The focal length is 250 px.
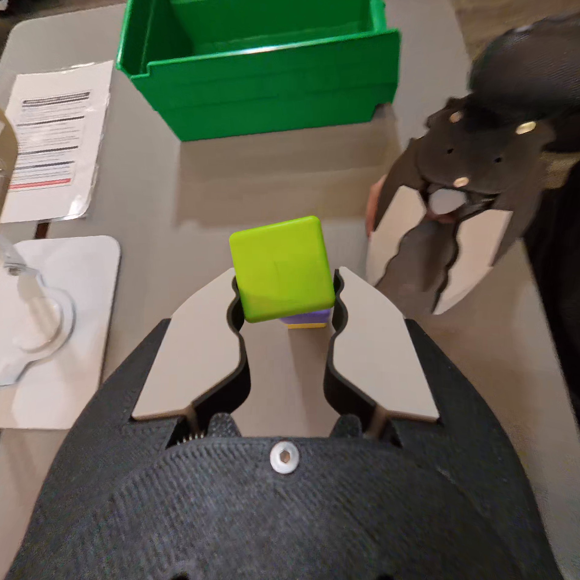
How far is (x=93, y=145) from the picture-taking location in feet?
1.183

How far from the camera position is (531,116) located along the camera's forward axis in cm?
10.7

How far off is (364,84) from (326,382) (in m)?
0.328

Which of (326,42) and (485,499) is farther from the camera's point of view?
(326,42)

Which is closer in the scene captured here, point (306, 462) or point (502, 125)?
point (306, 462)

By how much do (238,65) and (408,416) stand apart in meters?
0.327

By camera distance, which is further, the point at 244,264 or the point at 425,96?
the point at 425,96

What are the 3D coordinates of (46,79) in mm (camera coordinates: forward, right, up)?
(408, -407, 350)

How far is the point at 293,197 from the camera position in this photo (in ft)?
1.010

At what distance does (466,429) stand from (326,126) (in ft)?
1.211

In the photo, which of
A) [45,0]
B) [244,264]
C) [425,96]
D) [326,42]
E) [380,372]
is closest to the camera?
[380,372]

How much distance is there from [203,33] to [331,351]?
52.8cm

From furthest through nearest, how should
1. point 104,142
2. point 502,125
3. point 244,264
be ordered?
point 104,142, point 502,125, point 244,264

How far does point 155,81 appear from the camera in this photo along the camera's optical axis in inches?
10.25

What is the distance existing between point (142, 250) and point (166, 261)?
3.8 cm

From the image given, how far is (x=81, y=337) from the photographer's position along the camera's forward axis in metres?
0.285

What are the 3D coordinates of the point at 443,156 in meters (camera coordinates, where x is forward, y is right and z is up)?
(0.176, 0.109, 0.095)

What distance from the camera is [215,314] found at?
94 mm

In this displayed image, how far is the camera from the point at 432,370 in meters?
0.073

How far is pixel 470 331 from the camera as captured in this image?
24.7 centimetres

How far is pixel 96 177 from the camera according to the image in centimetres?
34.8

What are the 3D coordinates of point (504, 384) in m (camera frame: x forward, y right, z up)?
(0.232, 0.202, -0.089)

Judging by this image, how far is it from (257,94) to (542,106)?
271 millimetres
